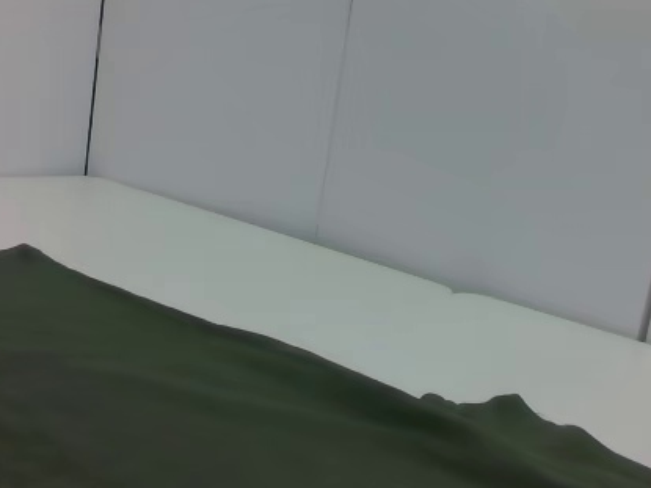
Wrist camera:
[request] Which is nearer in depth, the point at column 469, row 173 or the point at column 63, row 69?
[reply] point at column 469, row 173
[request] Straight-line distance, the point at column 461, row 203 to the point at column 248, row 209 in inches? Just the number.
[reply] 10.6
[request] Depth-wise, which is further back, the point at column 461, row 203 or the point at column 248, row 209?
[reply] point at column 248, row 209
